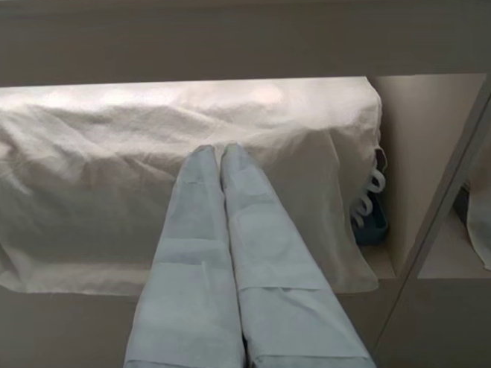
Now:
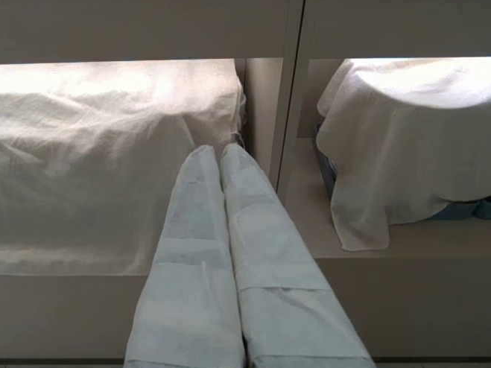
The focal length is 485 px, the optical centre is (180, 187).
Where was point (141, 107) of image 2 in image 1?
[280, 121]
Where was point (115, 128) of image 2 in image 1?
[255, 144]
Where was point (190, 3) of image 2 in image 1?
[408, 17]
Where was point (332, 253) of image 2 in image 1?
[475, 273]
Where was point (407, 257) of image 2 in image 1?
out of view
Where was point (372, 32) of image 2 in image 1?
out of view
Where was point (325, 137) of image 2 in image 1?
hidden
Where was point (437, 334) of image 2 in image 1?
out of view
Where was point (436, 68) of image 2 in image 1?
out of view
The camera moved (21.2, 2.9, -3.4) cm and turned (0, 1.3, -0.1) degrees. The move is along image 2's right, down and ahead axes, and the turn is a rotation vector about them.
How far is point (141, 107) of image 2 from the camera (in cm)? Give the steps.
Same point in image 1: (280, 121)
Lens distortion: small
Without the rotation = (280, 121) rotated by (0, -1.3, 0.1) degrees = (269, 121)
Parallax in x = 269 - 141 = 128 px
Pixels from centre = 269 - 180 = 89 px
Depth = (focal length * move right - pixels from centre * move ahead) / parallax = (485 * 21.2 - 89 * (-3.4)) / 128 = (10282 - (-302.6)) / 128 = 10584.6 / 128 = 82.7 cm
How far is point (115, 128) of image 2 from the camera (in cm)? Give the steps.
Same point in image 1: (255, 144)
Lens distortion: small
Without the rotation = (255, 144) rotated by (0, -1.3, 0.1) degrees = (244, 144)
Parallax in x = 244 - 115 = 129 px
Pixels from centre = 244 - 180 = 64 px
Depth = (focal length * move right - pixels from centre * move ahead) / parallax = (485 * 21.2 - 64 * (-3.4)) / 129 = (10282 - (-217.6)) / 129 = 10499.6 / 129 = 81.4 cm
